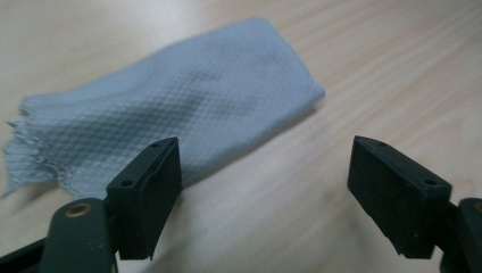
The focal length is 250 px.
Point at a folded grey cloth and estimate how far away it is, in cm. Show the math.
Position in the image: (171, 120)
Endpoints: (8, 177), (306, 68)
Apparent span = √((306 − 8)² + (177 − 68)²) = 317 px
True span ≈ 14.3 cm
Depth = focal length × true span / apparent span = 250 × 14.3 / 317 = 11.3 cm
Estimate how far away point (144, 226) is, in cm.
6.4
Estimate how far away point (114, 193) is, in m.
0.061
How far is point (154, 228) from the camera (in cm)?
6.9
